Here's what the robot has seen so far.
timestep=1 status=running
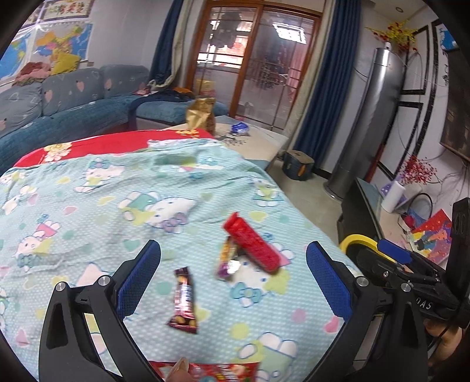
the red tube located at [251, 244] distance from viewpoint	9 inches
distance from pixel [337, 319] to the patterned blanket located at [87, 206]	17 inches
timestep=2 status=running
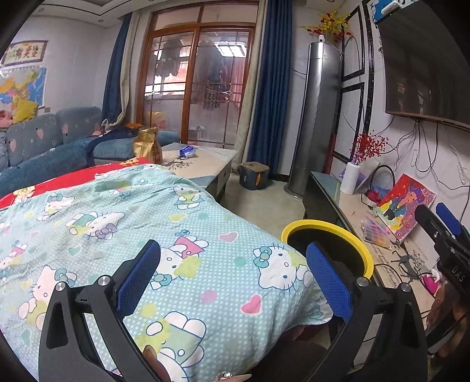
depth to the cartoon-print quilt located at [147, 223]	13 inches
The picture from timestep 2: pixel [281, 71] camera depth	67 inches
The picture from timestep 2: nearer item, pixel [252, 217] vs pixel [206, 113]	pixel [252, 217]
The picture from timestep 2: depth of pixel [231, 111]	91 inches
